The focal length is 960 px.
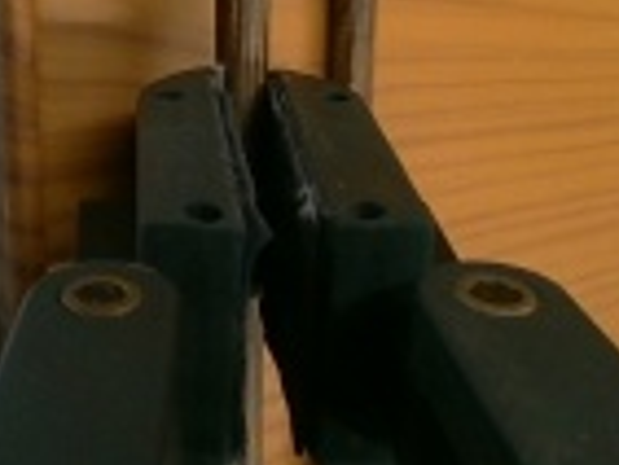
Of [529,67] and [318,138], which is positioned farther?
[529,67]

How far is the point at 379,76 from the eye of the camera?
0.437ft

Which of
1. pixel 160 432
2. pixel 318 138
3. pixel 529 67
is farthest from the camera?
pixel 529 67

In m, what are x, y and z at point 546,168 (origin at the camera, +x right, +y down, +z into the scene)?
(0.039, -0.011, 0.166)

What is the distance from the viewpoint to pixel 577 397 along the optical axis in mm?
66

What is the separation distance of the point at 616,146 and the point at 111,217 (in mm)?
115

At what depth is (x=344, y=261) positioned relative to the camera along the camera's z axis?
0.079 metres

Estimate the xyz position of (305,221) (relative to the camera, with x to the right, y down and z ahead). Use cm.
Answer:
(-0.1, -0.1, 8.0)

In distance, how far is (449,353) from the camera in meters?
0.071

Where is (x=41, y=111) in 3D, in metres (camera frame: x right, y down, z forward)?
(-0.028, -0.013, 0.098)

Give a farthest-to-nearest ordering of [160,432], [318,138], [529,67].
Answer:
[529,67], [318,138], [160,432]

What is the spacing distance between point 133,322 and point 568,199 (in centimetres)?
11.8

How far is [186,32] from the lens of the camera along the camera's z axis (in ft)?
0.318

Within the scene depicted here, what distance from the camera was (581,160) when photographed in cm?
17.3

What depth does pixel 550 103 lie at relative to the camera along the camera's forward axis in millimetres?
164

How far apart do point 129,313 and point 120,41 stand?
4.3 centimetres

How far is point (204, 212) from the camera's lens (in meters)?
0.080

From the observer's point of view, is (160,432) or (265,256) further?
(265,256)

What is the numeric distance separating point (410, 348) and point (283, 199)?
0.019 metres

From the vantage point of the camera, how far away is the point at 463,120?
148 millimetres

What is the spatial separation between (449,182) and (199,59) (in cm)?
5.9
